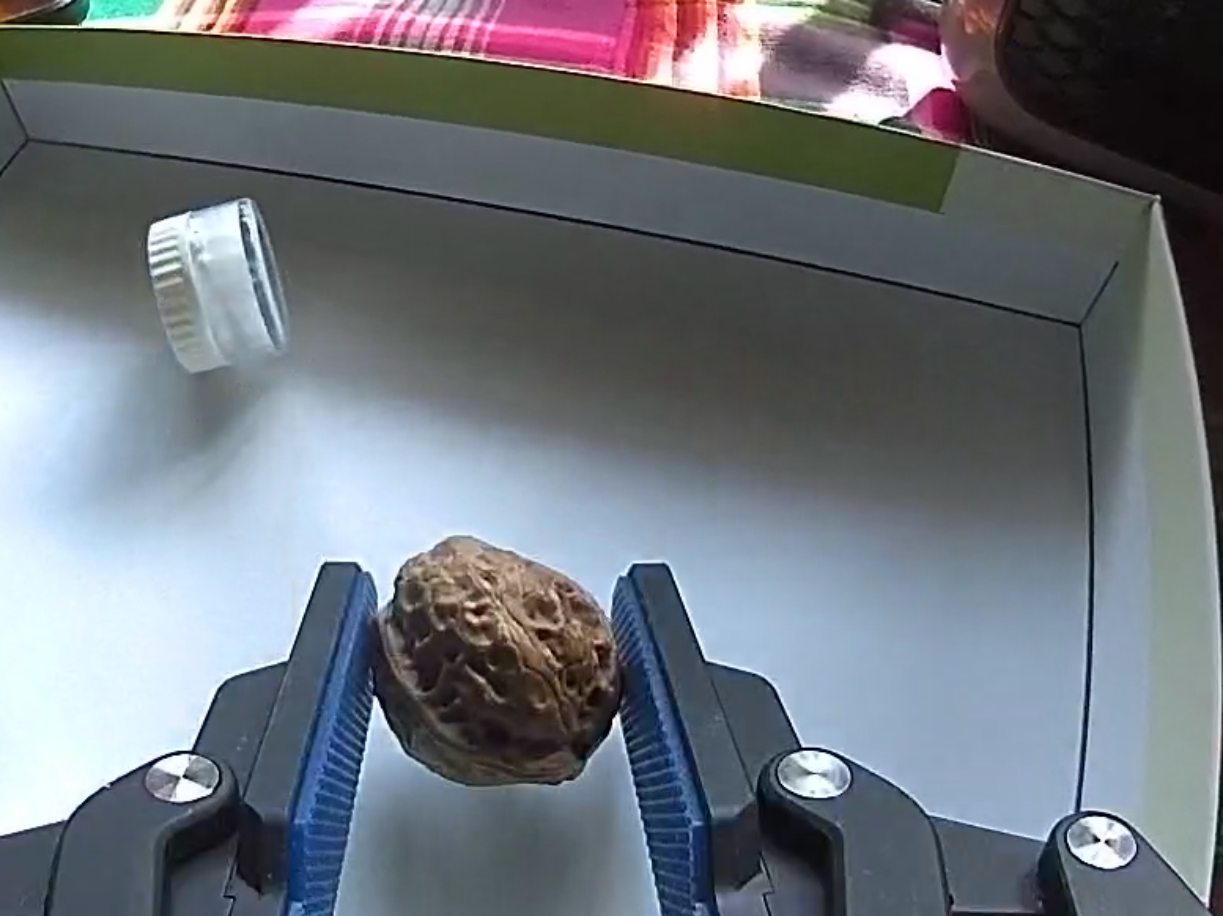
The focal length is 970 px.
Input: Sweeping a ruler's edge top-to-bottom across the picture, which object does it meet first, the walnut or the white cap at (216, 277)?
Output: the white cap
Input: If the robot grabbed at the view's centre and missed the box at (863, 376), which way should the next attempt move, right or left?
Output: right
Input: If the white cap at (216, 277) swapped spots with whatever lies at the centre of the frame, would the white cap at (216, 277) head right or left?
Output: right
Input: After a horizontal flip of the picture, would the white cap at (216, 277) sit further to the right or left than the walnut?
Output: right
